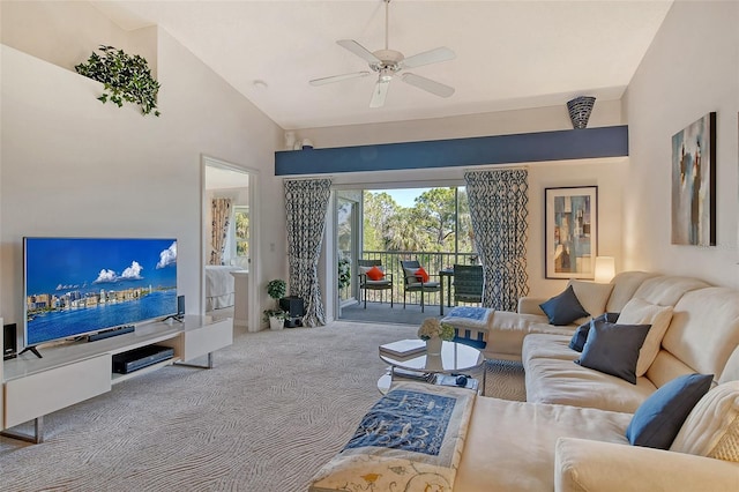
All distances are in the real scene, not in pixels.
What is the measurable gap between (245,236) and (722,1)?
8.28m

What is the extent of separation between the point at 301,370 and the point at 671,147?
3652 mm

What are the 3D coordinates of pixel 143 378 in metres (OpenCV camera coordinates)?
(-2.01, 1.17, 3.46)

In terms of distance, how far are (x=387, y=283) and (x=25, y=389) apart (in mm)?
5061

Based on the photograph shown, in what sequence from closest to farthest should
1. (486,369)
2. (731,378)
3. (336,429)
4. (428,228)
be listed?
(731,378) → (336,429) → (486,369) → (428,228)

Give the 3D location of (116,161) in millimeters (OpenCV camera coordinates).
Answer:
(-2151, -720, 3305)

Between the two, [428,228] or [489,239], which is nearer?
[489,239]

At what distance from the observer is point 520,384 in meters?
3.34

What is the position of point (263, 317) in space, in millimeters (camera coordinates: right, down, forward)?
(-1445, 972, 5328)

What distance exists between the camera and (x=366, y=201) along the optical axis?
7.86 meters

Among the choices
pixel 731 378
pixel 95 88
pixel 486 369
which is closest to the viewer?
pixel 731 378

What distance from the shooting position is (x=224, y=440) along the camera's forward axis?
2.39 m

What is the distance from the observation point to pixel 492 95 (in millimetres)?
4500

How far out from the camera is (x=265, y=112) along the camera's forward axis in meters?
5.31

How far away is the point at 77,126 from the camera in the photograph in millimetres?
2994

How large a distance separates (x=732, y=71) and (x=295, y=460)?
3.32m

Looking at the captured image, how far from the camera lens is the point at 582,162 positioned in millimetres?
4516

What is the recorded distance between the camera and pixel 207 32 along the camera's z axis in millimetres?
3738

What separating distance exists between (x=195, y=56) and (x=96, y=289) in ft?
8.56

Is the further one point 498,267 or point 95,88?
point 498,267

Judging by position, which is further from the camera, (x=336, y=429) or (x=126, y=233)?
(x=126, y=233)

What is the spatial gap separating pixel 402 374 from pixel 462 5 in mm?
2969

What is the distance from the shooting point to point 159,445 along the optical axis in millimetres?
2338
